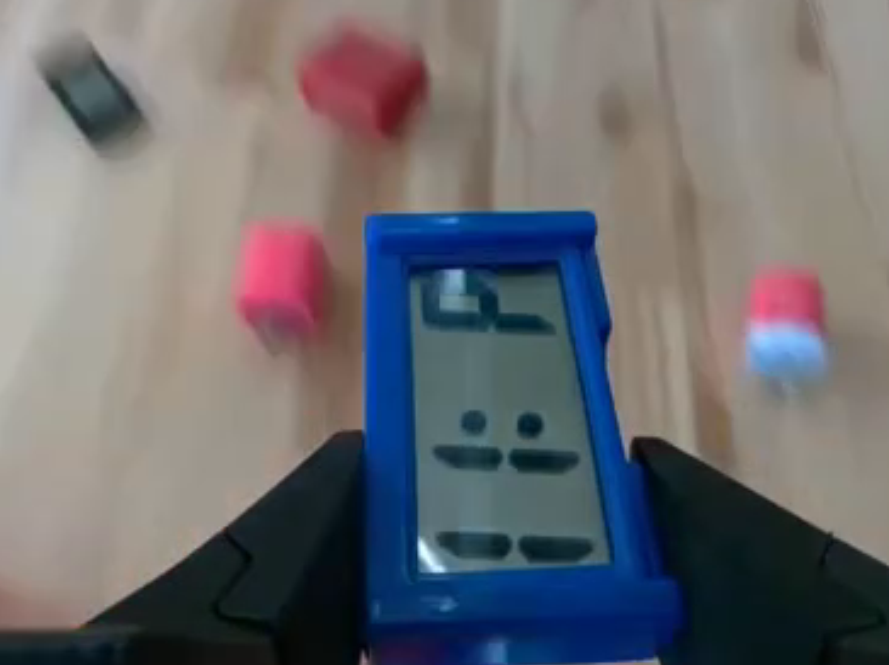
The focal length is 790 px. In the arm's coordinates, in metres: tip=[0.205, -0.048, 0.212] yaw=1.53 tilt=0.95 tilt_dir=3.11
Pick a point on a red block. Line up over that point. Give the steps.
Red block: pixel (363, 71)
Spot straight below the gripper: (497, 485)
Gap right in the picture ≈ -0.047 m
Gap up in the picture ≈ 0.310 m
Picture right, in the arm's axes = (cos(yaw), sin(yaw)) = (cos(1.53), sin(1.53)) = (0.041, 0.999)
Picture up, in the arm's axes = (-sin(yaw), cos(yaw)) = (-0.999, 0.041)
Move = gap right * picture right + gap up * picture up = -0.047 * (0.041, 0.999) + 0.310 * (-0.999, 0.041) = (-0.312, -0.034) m
Goal = tip + move = (0.205, -0.048) + (-0.312, -0.034) = (-0.107, -0.082) m
Length of the move = sqrt((-0.312)^2 + (-0.034)^2) = 0.314 m
Lined up before moving (within 0.02 m)? 0.314 >= 0.02, so no
